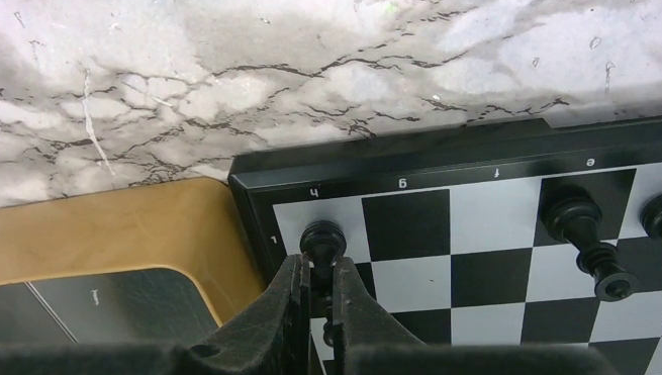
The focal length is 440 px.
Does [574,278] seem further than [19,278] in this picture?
Yes

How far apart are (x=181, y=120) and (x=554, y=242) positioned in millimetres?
149

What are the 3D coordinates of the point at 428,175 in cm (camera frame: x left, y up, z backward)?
(-3.4, 0.4, -15.2)

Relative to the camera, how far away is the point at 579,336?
195mm

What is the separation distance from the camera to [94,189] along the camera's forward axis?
184mm

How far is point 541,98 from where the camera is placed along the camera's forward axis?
15.2 centimetres

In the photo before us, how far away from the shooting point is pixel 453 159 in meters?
0.149

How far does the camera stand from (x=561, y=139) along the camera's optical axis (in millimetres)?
144

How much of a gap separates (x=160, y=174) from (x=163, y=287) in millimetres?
64

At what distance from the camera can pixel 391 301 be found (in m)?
0.188

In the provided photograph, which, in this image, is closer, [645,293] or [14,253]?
[14,253]

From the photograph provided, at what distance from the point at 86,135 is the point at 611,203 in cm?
19.7

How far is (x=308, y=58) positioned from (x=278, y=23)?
14 mm

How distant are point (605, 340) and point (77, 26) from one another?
250mm

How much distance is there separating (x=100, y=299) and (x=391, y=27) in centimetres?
18.6

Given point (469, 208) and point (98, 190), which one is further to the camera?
point (98, 190)

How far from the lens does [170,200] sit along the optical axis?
0.167 meters

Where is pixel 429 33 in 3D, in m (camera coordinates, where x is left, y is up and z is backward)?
(-0.032, 0.049, -0.143)

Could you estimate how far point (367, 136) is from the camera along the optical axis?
164 mm

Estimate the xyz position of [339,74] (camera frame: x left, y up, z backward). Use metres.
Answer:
(-0.003, 0.038, -0.152)

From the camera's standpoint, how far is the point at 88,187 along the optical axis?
18.3 cm
